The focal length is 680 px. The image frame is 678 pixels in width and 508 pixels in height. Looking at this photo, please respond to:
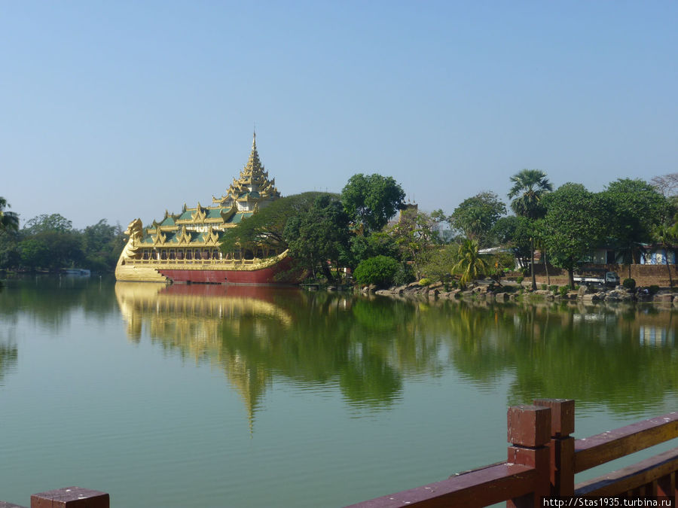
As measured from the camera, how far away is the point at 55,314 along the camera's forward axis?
27.0 meters

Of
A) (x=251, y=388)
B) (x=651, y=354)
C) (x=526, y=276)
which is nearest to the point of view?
(x=251, y=388)

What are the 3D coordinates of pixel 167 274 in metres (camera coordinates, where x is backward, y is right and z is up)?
(-58.75, -14.71, -1.75)

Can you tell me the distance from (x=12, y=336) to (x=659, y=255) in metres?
35.0

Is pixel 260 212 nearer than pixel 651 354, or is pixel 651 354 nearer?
pixel 651 354

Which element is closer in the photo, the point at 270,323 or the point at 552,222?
the point at 270,323

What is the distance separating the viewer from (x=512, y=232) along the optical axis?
144 ft

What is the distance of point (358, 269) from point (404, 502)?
40026 mm

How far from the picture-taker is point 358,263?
44.2 meters

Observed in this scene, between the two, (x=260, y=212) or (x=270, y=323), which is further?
(x=260, y=212)

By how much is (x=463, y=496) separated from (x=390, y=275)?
39512 mm

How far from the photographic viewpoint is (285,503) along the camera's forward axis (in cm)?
697

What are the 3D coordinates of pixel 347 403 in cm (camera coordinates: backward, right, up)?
(-1130, 14, -247)

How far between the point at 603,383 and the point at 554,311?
54.3 feet

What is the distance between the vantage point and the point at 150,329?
22641 millimetres

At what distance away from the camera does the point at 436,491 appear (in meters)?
3.10

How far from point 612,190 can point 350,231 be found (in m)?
16.9

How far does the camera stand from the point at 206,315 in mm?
27109

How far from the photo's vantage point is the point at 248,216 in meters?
55.3

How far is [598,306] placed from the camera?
104 feet

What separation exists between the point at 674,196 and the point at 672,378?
1258 inches

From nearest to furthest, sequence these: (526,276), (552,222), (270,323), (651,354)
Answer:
(651,354)
(270,323)
(552,222)
(526,276)

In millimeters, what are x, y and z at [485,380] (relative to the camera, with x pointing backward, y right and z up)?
(-13406, 2870, -2479)
